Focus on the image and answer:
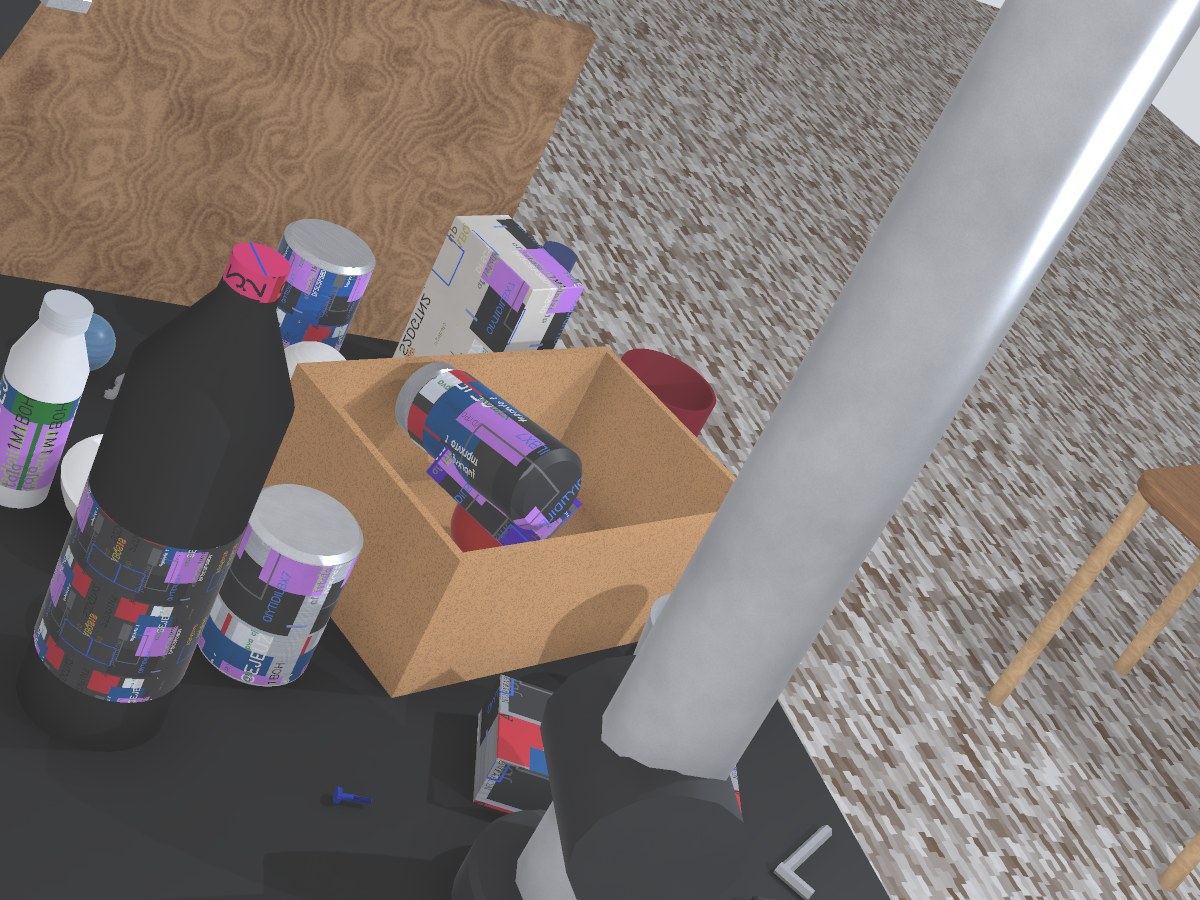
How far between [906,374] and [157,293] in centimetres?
109.5

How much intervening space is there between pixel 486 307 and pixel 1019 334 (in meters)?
3.02

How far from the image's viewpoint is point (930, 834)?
2.47 meters

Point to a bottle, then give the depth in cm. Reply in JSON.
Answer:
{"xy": [41, 397], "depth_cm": 109.8}

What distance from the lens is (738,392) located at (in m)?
3.31

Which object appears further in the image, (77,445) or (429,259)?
(429,259)

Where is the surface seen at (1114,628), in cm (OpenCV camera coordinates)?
(92.5, 32.1, 320.0)

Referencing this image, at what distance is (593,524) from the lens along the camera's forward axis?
4.645 ft

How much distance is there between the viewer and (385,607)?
3.771 feet

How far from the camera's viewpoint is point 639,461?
138.5cm

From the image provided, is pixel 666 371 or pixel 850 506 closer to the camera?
pixel 850 506

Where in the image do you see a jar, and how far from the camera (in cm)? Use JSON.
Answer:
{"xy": [490, 444], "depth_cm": 118.7}

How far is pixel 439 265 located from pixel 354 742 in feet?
1.45

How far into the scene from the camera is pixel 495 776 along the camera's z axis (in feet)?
3.59

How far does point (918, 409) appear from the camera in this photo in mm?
813

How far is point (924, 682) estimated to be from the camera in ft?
9.12

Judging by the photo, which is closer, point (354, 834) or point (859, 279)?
point (859, 279)

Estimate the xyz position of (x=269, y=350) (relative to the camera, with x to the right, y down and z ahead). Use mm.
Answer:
(-168, -51, 903)

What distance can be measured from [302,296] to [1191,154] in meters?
5.64
